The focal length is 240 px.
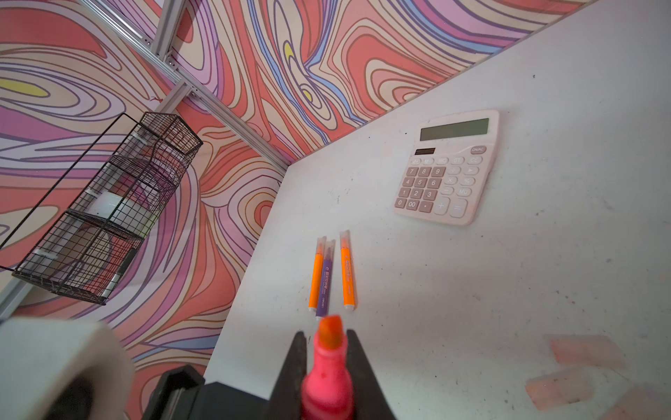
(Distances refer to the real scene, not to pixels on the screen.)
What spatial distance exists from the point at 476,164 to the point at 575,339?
18.5cm

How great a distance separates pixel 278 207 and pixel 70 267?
46.4cm

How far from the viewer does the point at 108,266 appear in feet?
1.66

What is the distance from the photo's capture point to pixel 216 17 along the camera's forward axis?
0.54 metres

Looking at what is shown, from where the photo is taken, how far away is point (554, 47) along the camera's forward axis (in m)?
0.33

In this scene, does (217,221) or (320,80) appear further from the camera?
(217,221)

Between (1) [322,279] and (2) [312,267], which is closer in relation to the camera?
(1) [322,279]

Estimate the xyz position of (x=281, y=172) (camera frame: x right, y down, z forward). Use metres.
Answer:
(-0.150, -0.125, 0.862)

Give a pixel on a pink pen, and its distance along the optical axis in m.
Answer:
(327, 382), 0.066 m

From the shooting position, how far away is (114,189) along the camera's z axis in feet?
1.73

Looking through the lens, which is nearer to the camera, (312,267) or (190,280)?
(312,267)

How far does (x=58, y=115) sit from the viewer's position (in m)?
0.50

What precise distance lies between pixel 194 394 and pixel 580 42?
52.4 cm

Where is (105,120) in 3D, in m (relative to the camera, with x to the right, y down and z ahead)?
(-0.512, -0.198, 0.555)

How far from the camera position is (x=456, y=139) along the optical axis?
0.33 metres

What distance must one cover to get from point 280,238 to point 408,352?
1.356 feet

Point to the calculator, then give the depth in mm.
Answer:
(450, 167), 322 mm

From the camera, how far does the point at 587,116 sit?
0.26 m

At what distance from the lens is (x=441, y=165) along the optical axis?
0.33 metres

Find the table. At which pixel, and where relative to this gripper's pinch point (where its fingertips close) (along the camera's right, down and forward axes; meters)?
[490,291], offset (0.175, 0.028, 0.146)
